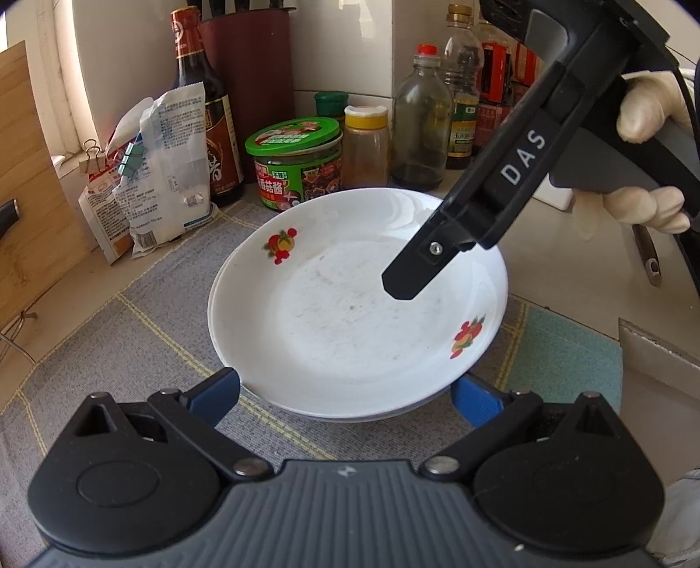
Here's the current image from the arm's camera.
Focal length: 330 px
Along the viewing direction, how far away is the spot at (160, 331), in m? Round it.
Depth: 0.23 m.

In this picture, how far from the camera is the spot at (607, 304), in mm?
Around 243 mm.

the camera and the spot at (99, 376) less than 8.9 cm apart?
no

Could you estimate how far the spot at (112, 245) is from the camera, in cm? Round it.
It's roughly 29 cm from the lens.

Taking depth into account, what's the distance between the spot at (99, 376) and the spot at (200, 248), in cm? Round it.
Around 16 cm, point to point.

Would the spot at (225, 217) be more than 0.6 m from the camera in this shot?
no

